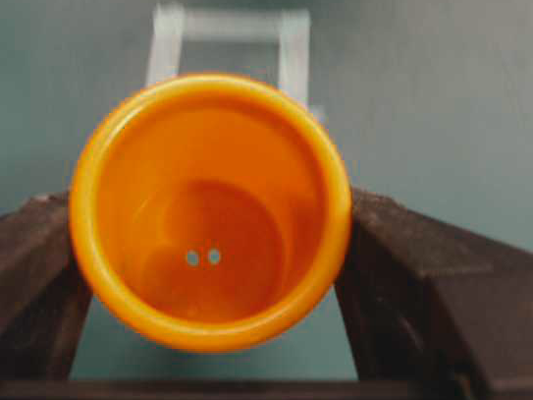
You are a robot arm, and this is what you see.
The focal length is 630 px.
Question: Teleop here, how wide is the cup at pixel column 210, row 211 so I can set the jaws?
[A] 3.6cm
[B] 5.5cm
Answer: B

